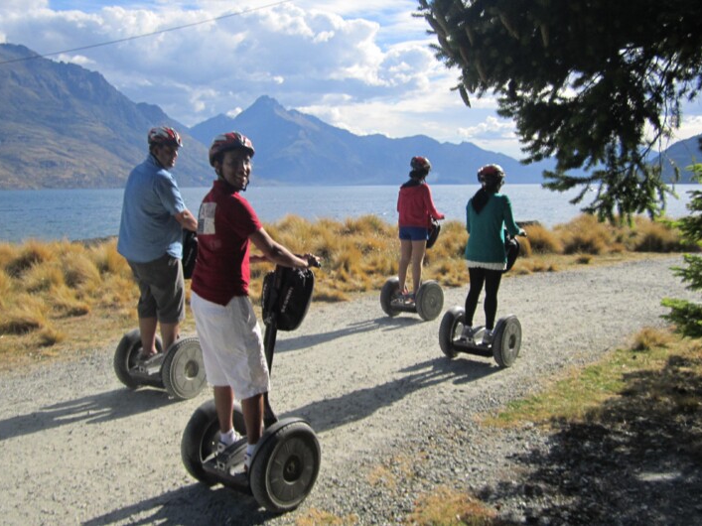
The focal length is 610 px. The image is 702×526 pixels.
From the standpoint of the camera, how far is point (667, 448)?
4.80 metres

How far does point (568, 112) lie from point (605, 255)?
1469cm

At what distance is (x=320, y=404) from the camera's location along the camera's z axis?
5853mm

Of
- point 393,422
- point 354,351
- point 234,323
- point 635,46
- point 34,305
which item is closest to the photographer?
point 234,323

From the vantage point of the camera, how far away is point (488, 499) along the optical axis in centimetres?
402

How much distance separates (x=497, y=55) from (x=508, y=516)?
302cm

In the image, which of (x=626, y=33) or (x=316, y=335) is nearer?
(x=626, y=33)

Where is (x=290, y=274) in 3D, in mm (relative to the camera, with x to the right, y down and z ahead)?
(-390, 74, 3904)

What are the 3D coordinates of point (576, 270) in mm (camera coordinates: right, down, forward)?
(5529, 185, 15145)

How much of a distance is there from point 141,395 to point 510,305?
681cm

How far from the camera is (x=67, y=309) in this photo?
1015 cm

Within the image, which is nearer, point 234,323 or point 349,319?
point 234,323

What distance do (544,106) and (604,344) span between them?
439cm

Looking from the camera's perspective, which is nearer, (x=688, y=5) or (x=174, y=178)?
(x=688, y=5)

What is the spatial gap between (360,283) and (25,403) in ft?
25.8

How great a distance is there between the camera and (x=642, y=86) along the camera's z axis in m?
4.50

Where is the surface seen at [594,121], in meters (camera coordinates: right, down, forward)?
(1.73, -1.01, 4.39)

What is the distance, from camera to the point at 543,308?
10.4m

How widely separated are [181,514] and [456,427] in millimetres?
2489

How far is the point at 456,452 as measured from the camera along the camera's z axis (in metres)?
4.78

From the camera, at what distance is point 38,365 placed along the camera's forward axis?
23.7 feet

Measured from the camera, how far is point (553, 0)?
12.7 feet

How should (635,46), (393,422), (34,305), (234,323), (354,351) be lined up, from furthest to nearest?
(34,305), (354,351), (393,422), (635,46), (234,323)
